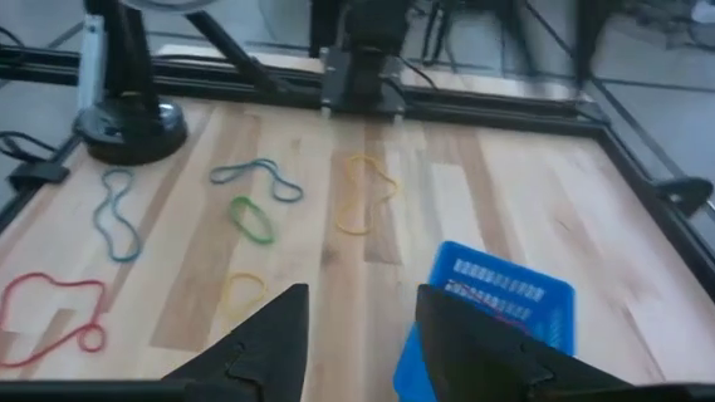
> Please report the distance between the lens and the blue basket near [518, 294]. [mm] Format: JSON
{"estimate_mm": 359}
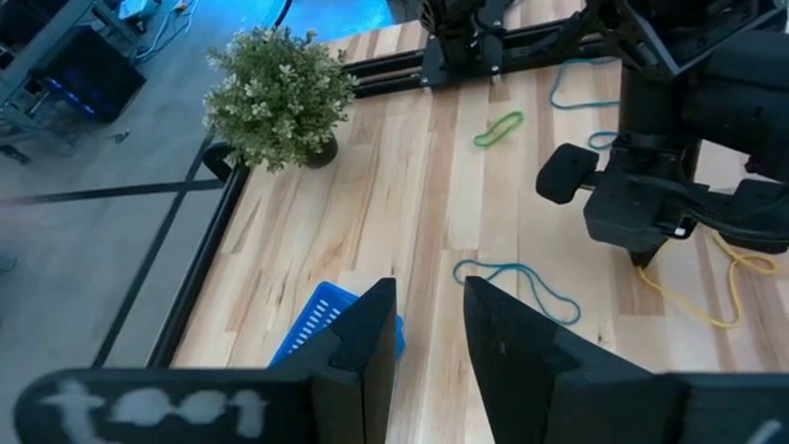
> Please report the distance between the lens and the blue basket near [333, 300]. [mm] Format: JSON
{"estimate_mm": 456}
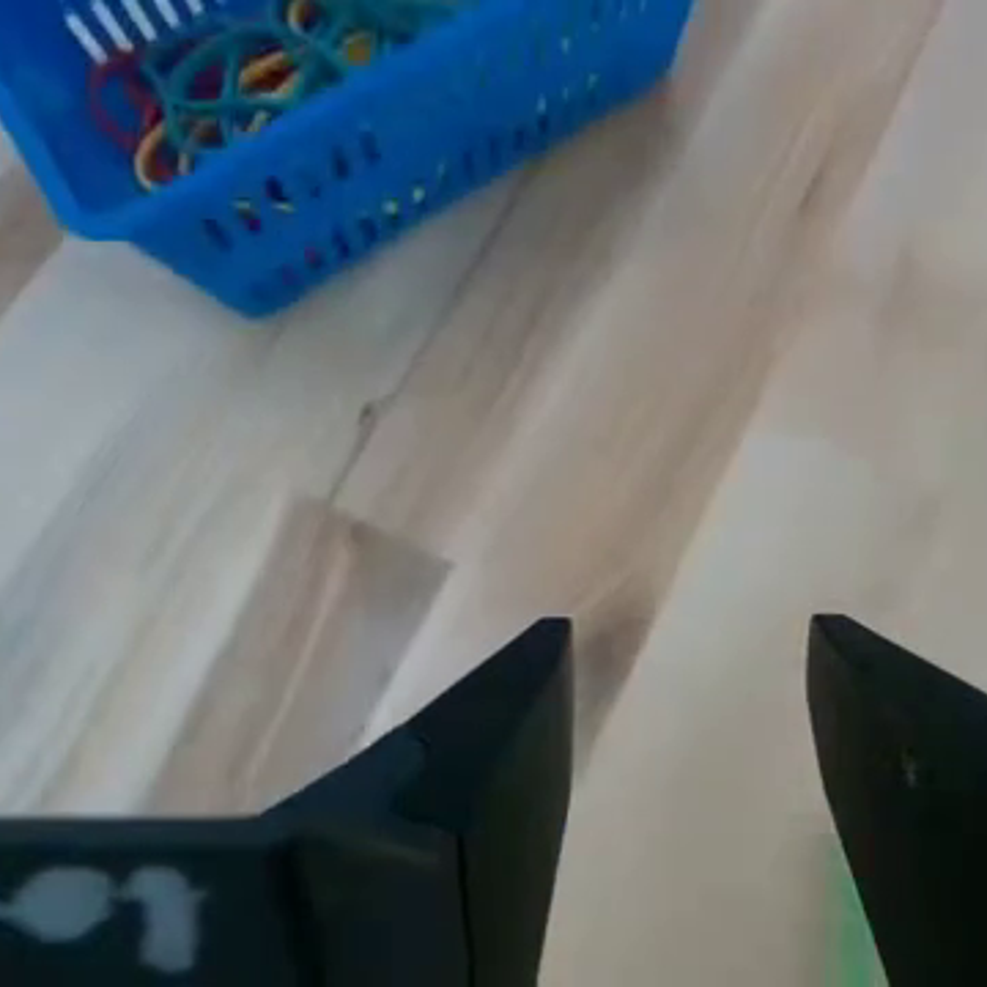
> Please report the distance between the lens and the blue basket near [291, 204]. [mm] Format: JSON
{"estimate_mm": 180}
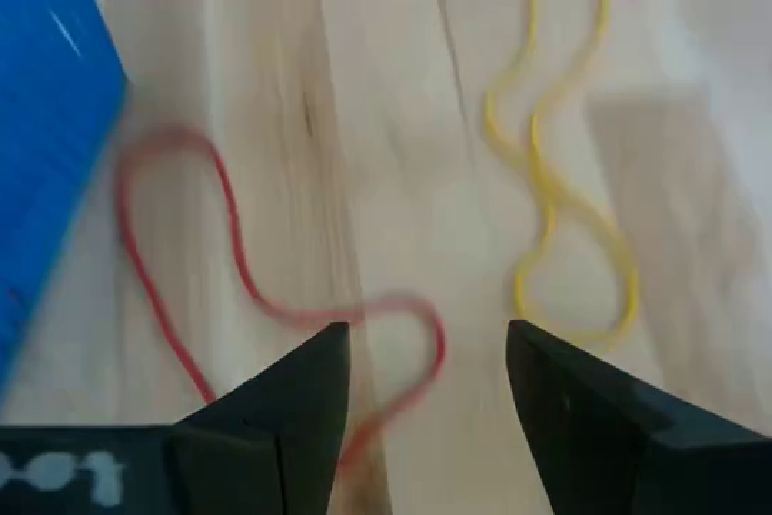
> Please report the distance between the lens and the blue basket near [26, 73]. [mm] Format: JSON
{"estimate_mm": 115}
